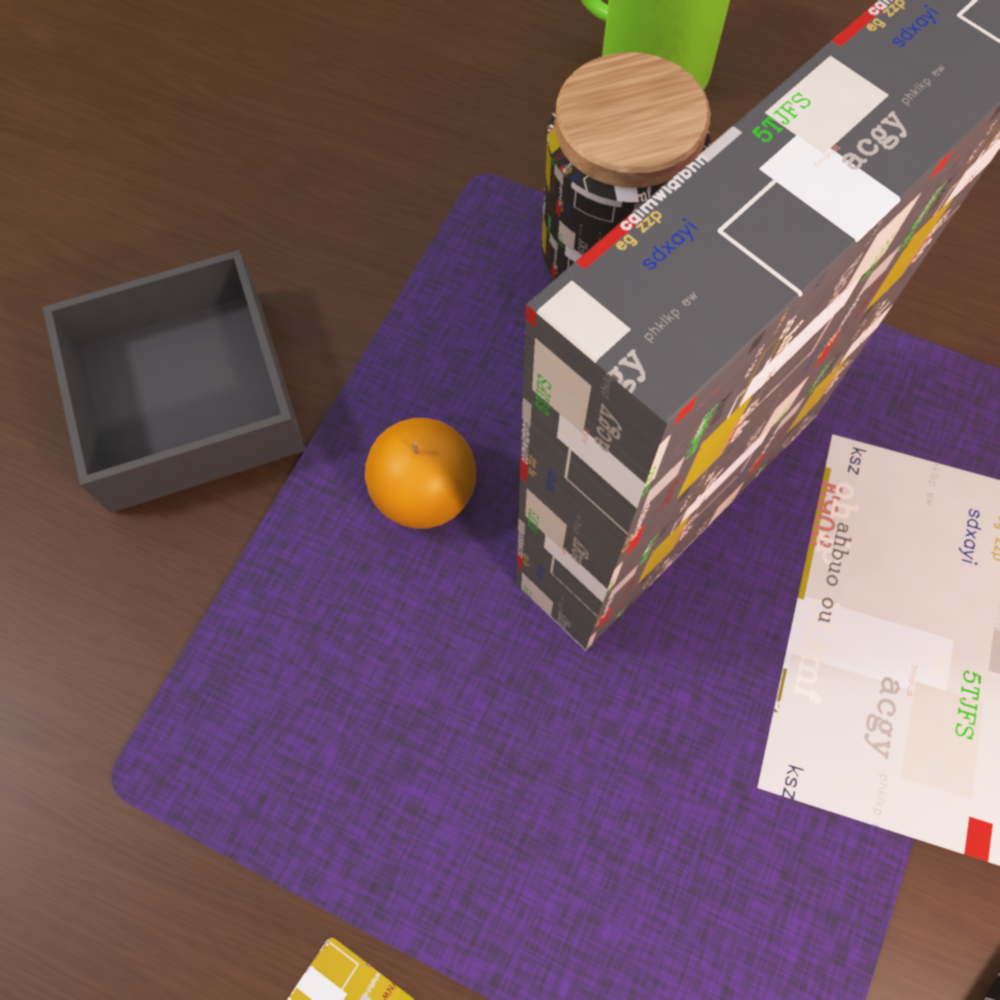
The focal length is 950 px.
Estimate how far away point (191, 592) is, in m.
0.53
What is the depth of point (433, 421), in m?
0.52
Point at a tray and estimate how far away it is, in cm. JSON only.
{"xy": [170, 382], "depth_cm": 57.3}
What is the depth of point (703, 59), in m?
0.63
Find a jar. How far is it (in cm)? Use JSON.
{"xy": [615, 147], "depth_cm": 48.6}
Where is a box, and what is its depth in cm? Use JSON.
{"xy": [741, 300], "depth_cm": 26.7}
